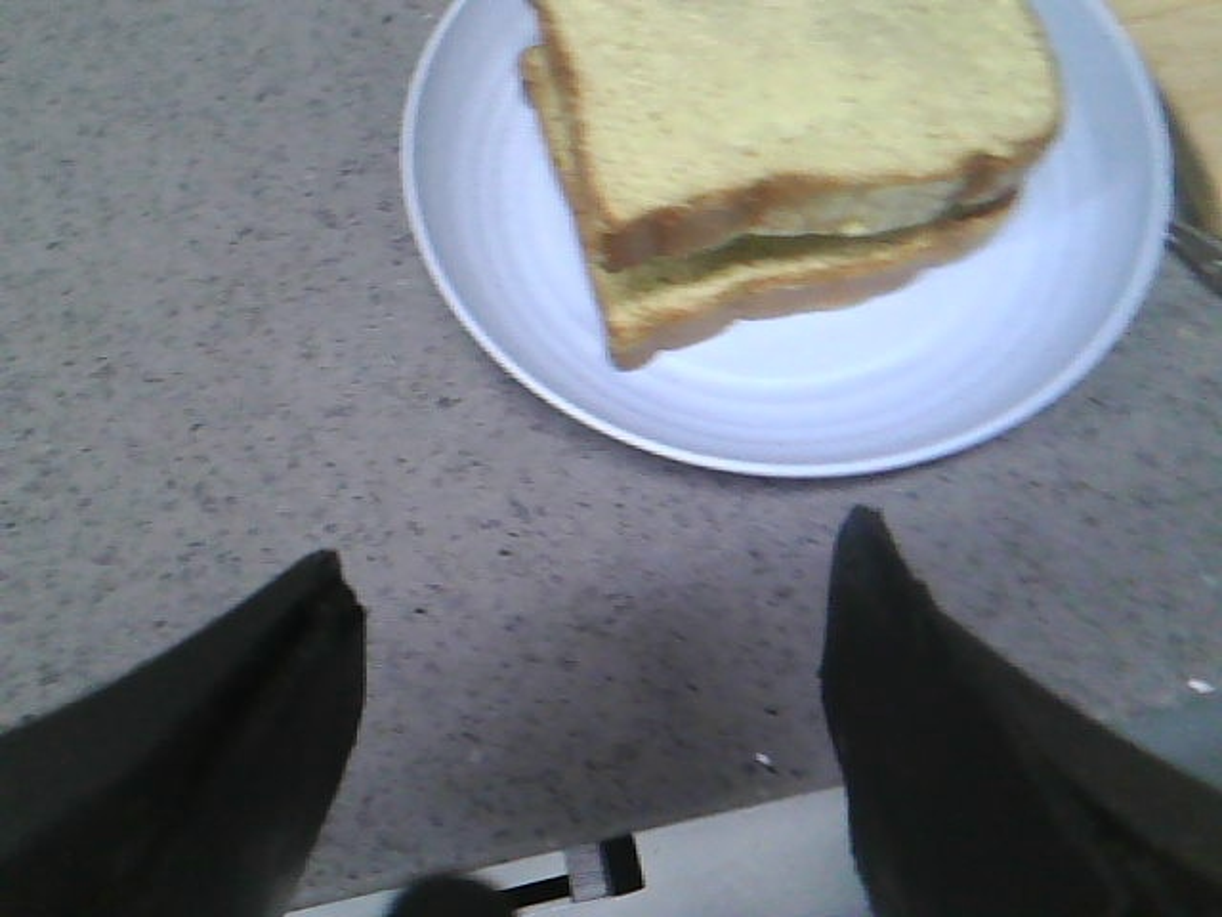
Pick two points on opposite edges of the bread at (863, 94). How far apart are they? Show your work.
Real span ≈ 13.7 cm
Edges: (573, 135), (1054, 68)
Span in the image = √((1054 - 573)² + (135 - 68)²) = 486 px
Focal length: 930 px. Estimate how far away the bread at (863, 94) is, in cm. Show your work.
Depth = focal length · real span / span in the image = 930 · 13.7 / 486 = 26.2 cm
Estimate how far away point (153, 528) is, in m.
0.28
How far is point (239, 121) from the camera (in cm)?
33.7
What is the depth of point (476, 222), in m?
0.29
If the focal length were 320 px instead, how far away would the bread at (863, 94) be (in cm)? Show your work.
Depth = focal length · real span / span in the image = 320 · 13.7 / 486 = 9.0 cm
